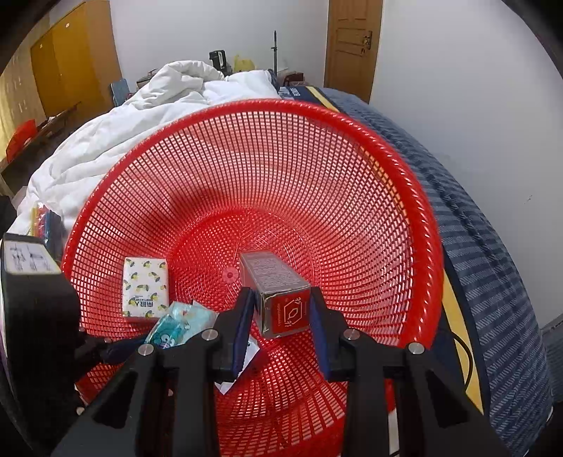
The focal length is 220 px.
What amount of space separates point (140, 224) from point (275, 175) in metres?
0.181

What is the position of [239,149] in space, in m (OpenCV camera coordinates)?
(-0.048, -0.103, 0.237)

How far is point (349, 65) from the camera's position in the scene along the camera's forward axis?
144.2 cm

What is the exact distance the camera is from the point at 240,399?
14.6 cm

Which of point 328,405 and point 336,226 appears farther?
point 336,226

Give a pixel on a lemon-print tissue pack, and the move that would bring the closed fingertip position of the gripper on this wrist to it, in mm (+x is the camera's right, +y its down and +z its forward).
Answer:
[145, 287], offset (-149, 19, 71)

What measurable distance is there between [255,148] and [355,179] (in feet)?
0.396

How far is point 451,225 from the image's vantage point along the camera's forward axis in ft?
1.339

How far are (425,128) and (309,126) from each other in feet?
4.078

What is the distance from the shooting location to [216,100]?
53.1 cm

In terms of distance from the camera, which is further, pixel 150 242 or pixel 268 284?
pixel 150 242

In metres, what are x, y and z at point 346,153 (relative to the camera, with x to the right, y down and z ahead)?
(0.059, -0.075, 0.179)

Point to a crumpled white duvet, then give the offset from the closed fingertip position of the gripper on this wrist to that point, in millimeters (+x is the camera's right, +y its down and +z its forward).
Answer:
(116,141), offset (-422, -282, 268)

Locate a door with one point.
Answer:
(352,46)

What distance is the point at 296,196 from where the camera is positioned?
0.237 meters

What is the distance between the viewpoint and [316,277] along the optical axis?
213 mm

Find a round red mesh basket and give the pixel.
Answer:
[352, 165]

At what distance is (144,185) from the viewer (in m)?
0.228

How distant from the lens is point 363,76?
133.2 centimetres

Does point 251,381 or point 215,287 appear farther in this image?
point 215,287

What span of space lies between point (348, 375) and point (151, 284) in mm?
220
